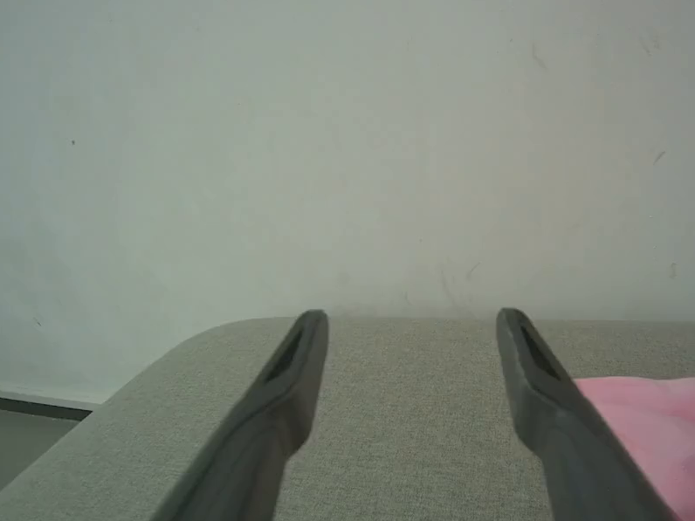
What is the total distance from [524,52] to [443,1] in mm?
93

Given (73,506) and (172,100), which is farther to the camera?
(172,100)

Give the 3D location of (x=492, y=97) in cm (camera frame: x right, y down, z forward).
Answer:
(14.7, -16.8, 42.3)

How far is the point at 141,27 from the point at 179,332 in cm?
46.1

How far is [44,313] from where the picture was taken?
0.892 m

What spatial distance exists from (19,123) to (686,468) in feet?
2.825

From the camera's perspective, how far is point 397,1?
1.377 feet

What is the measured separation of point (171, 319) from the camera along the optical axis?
30.30 inches

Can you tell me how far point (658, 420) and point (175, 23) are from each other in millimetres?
600

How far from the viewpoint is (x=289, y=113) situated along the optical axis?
521 mm

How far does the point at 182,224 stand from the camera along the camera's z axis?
0.660m

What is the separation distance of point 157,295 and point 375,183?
434 millimetres

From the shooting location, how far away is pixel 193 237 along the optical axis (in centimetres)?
66.6

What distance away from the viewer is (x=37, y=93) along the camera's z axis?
64.9 centimetres

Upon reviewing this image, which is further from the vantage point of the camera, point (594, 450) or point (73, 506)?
point (73, 506)

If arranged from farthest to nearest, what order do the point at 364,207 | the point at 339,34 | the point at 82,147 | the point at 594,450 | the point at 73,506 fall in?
the point at 82,147 > the point at 364,207 > the point at 339,34 > the point at 73,506 > the point at 594,450

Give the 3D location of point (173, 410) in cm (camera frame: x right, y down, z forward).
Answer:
(-13.9, 12.3, 37.7)

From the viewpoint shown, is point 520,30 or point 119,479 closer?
point 119,479

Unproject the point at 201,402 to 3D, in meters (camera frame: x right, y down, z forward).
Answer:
(-0.117, 0.116, 0.374)

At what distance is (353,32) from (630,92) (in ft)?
0.937

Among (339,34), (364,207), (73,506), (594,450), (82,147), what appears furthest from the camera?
(82,147)

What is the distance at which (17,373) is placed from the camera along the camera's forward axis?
41.45 inches

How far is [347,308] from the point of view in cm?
62.9
